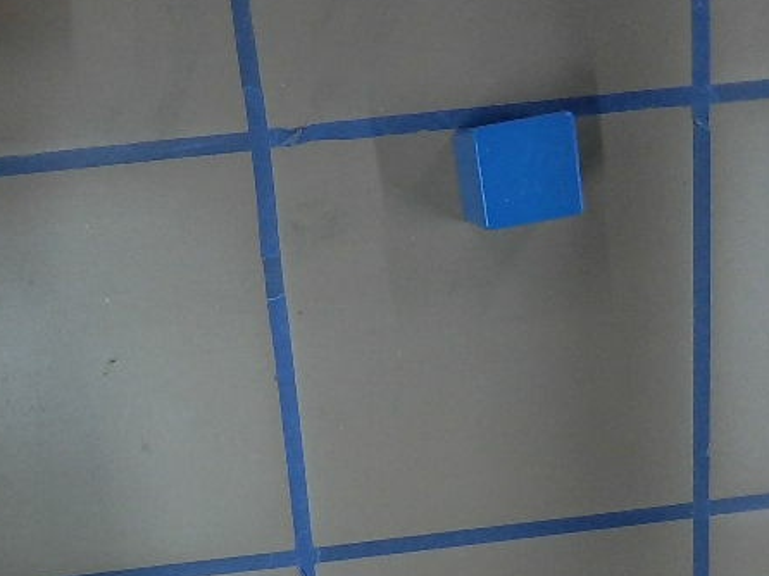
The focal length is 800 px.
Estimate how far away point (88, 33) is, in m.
0.402
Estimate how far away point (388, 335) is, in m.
0.446
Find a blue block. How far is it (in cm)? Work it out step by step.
Pixel: (516, 164)
Edges: (461, 181), (578, 162)
Size in pixels = √((578 - 461)² + (181 - 162)²) = 119 px
True size ≈ 5.7 cm
Depth = focal length × true size / size in pixels = 800 × 5.7 / 119 = 38.3 cm
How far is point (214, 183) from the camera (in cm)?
42.3
